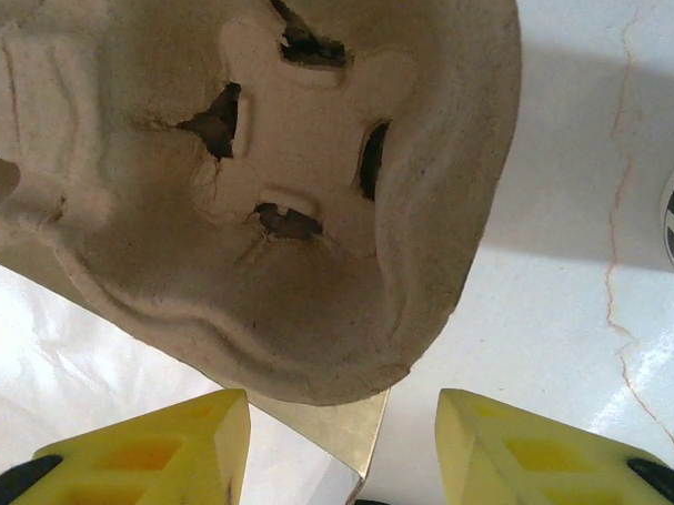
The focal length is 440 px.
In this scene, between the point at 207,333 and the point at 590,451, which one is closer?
the point at 590,451

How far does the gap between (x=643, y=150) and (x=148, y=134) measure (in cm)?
15.6

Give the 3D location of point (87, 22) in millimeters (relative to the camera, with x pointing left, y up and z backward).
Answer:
(56, 52, -98)

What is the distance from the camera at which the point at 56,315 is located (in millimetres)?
208

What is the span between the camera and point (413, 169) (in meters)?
0.075

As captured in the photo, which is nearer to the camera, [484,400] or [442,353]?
[484,400]

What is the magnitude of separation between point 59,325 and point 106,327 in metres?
0.029

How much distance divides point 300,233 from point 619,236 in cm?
11.7

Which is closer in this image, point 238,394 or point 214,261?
point 238,394

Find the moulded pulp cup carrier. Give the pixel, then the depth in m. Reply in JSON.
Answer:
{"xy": [285, 179], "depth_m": 0.126}

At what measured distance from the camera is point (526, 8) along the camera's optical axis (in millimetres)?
140

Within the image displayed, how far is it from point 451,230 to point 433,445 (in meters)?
0.177

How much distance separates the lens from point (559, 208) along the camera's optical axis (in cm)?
15.9

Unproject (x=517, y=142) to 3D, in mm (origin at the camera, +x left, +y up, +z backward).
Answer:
(-65, 39, -155)

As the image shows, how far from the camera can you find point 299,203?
0.408 feet

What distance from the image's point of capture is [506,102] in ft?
0.219

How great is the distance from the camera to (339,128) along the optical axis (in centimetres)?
11.5

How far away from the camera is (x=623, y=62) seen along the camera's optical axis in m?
0.138
